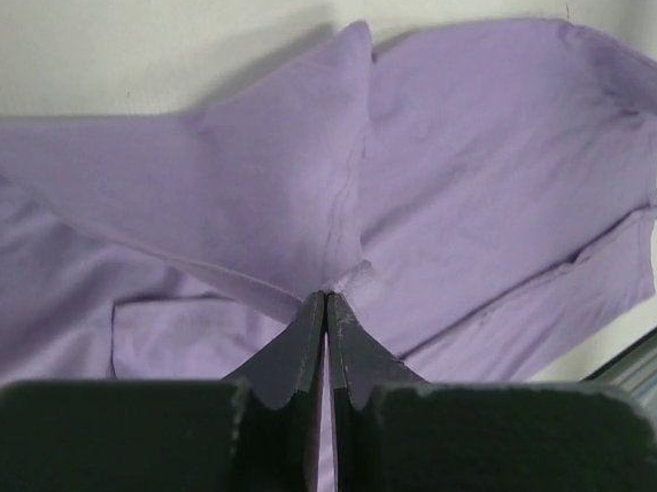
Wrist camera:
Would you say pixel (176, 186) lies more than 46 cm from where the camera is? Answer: nope
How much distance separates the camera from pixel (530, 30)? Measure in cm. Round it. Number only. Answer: 37
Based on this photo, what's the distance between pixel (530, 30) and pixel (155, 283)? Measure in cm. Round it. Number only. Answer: 35
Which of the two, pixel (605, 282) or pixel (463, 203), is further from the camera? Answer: pixel (605, 282)
